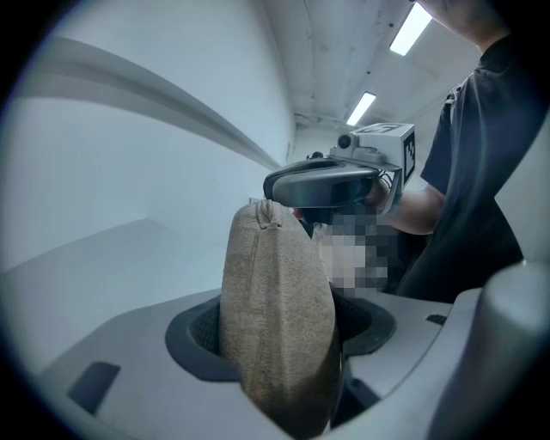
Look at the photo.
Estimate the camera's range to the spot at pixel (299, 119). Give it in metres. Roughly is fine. 3.6
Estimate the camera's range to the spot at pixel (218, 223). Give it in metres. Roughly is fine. 1.4
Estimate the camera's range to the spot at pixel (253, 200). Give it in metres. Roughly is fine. 2.3
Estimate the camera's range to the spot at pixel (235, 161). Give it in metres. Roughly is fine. 1.5
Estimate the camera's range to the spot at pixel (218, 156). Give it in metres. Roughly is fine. 1.2
